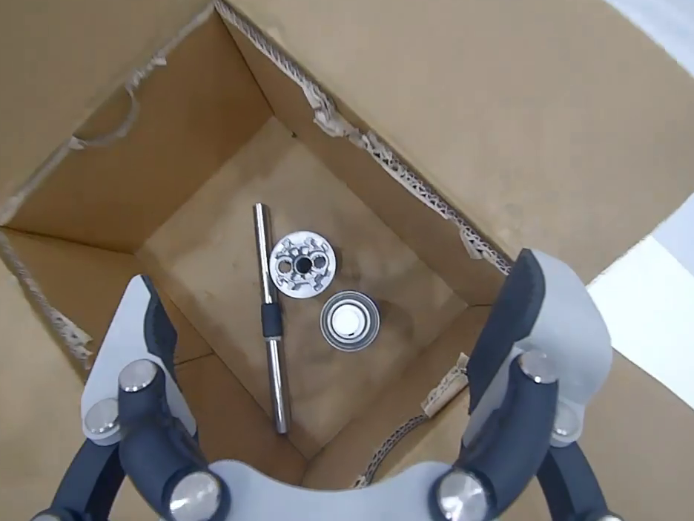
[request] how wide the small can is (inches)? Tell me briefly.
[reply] Around 2.2 in across.
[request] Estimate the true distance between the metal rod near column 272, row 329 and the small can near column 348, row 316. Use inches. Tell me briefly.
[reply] I get 2.9 in.
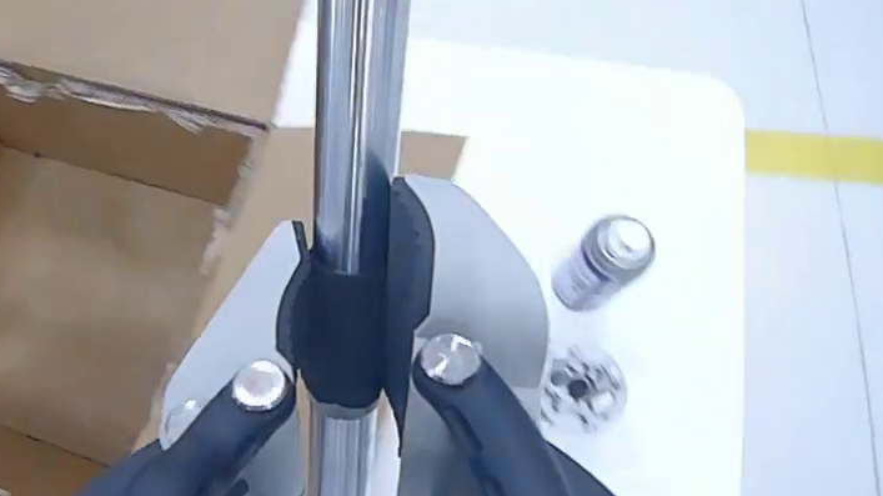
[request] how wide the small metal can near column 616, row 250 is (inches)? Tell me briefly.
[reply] Around 1.6 in across.
